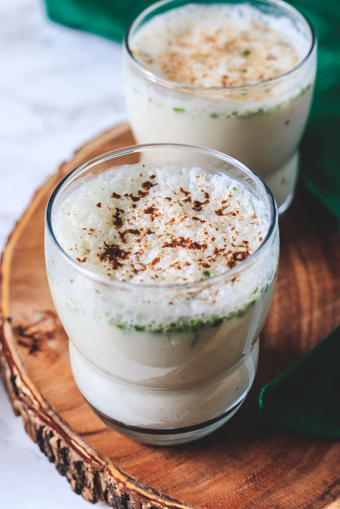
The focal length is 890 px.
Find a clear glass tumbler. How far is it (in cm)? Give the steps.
Location: (163, 325)
Edge pixels: (163, 443), (165, 146)
Size in pixels = sqrt((165 - 163)^2 + (443 - 146)^2) = 297 px
Real size: about 10.6 cm
Distance = focal length * real size / size in pixels = 890 * 10.6 / 297 = 31.8 cm
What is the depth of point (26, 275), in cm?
42.5
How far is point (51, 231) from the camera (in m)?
0.312
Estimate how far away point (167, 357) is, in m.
0.310
